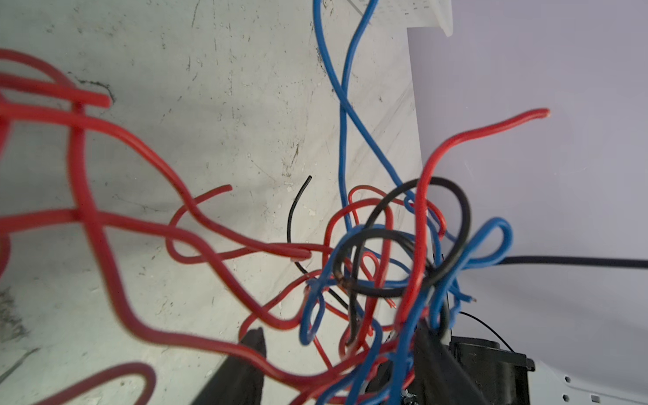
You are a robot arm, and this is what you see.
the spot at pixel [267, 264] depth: 22 cm
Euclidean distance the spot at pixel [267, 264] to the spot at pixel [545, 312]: 63 cm
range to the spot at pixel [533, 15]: 50 cm
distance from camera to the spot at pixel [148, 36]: 16 cm
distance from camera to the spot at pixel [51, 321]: 13 cm
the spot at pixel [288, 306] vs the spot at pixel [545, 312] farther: The spot at pixel [545, 312]
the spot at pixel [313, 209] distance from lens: 27 cm
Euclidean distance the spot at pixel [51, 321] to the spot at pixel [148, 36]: 13 cm
